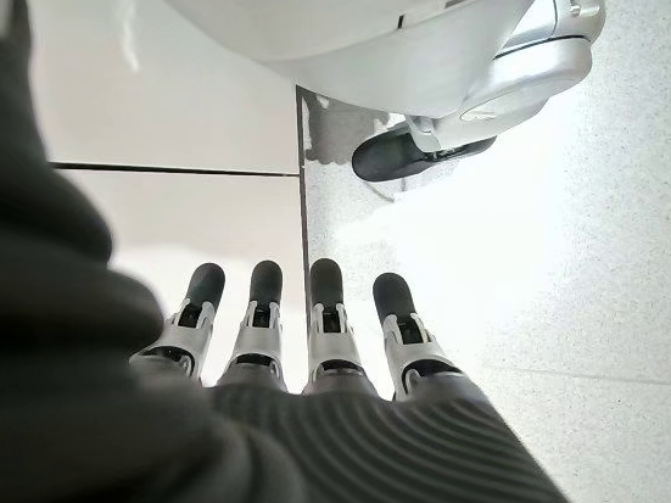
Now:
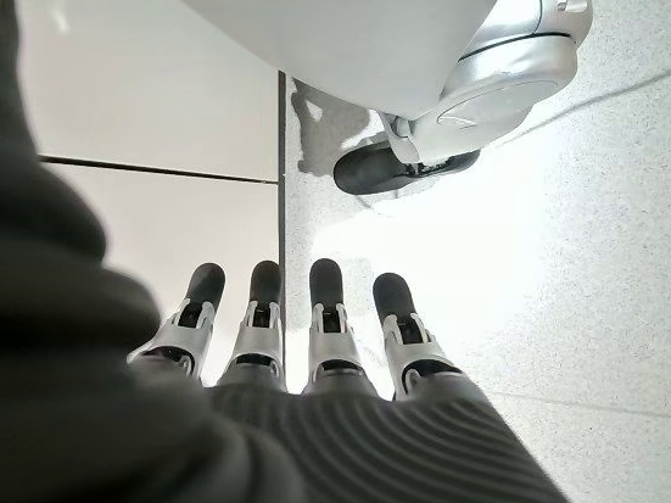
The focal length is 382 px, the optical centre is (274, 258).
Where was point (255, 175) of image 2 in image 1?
[276, 170]
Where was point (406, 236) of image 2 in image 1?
[426, 221]
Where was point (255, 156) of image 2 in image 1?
[275, 151]
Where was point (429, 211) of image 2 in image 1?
[448, 194]
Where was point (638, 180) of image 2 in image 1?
[659, 153]
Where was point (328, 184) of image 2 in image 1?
[347, 173]
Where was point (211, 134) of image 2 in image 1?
[236, 133]
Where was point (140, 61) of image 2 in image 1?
[174, 72]
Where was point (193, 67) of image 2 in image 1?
[218, 72]
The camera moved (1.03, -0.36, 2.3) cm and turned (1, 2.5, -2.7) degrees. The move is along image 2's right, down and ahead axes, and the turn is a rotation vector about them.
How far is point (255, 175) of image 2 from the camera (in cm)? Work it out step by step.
In image 1: (276, 170)
Lens distortion: small
Corrected for the turn = (276, 170) rotated by (-1, -2.5, 2.7) degrees = (263, 177)
Parallax in x = 263 - 255 = 8 px, too small to triangulate
Depth ≈ 45.3 cm
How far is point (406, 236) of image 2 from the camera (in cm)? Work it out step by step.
In image 1: (426, 221)
Lens distortion: small
Corrected for the turn = (426, 221) rotated by (-1, -2.5, 2.7) degrees = (408, 235)
Parallax in x = 408 - 406 = 2 px, too small to triangulate
Depth ≈ 54.9 cm
